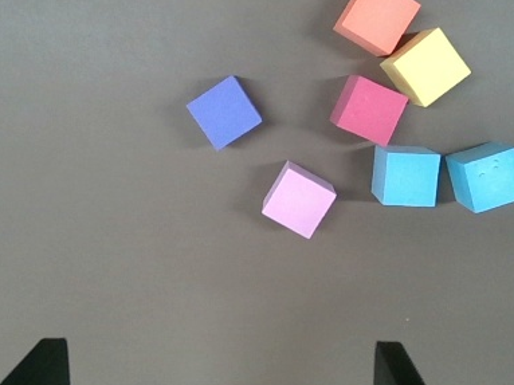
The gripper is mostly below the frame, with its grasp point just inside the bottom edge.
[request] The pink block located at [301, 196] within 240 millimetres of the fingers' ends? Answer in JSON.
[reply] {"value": false}
